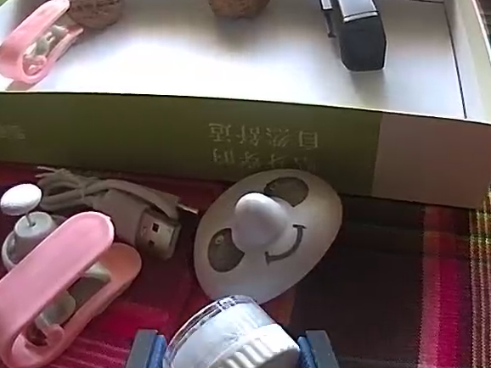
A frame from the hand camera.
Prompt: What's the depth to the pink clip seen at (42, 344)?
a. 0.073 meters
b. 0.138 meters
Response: b

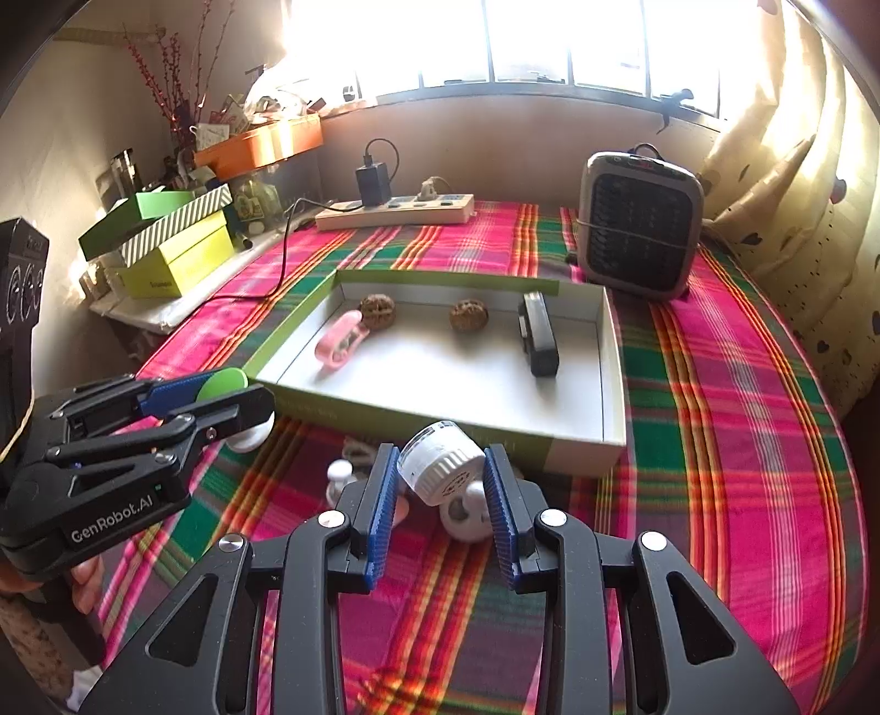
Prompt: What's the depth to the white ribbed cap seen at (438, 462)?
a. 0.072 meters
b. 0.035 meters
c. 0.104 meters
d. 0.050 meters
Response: c

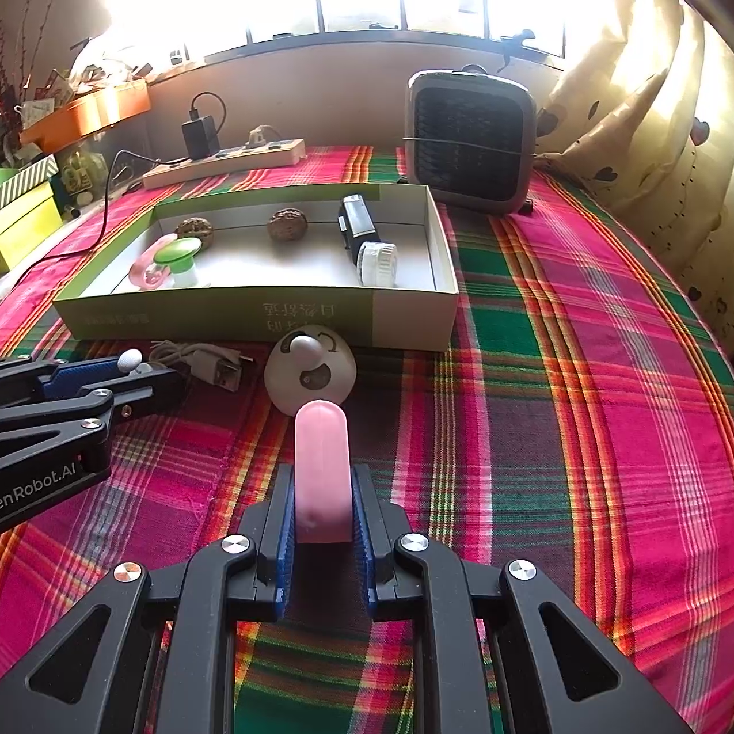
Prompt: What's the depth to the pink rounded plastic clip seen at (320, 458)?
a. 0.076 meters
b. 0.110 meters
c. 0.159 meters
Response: b

